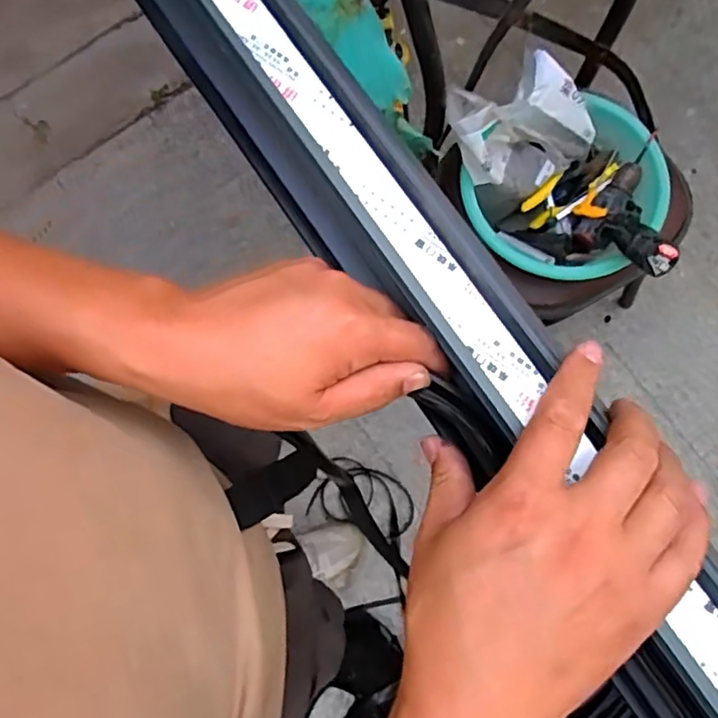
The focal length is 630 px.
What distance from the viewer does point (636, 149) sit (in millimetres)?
999

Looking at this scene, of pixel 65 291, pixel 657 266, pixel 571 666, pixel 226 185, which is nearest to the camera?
pixel 571 666

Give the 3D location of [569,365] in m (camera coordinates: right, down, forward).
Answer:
(0.105, 0.003, 0.314)

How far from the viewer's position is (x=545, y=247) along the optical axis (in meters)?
0.969

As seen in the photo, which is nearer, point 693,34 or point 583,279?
point 583,279

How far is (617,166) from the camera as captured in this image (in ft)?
3.296

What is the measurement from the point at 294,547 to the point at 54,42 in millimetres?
1565

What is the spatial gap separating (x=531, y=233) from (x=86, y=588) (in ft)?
2.950

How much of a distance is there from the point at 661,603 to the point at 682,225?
36.79 inches

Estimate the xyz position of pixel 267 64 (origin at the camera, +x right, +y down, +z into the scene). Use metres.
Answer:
(-0.052, -0.169, 0.360)

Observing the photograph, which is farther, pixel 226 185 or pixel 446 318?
pixel 226 185

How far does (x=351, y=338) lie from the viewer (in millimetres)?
314

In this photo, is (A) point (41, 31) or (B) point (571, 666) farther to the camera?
(A) point (41, 31)

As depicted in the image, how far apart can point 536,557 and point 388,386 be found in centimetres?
11.0

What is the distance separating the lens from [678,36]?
5.322 ft

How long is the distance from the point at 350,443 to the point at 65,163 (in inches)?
39.86

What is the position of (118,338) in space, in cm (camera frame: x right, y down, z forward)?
(-11.8, -1.0, 30.9)

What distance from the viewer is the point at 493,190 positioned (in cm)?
97.4

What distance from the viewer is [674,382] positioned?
1.459 metres

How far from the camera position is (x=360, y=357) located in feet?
1.057

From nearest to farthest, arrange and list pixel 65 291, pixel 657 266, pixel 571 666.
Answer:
pixel 571 666 → pixel 65 291 → pixel 657 266

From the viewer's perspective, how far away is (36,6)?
160.7cm

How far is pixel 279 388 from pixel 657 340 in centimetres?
137.2
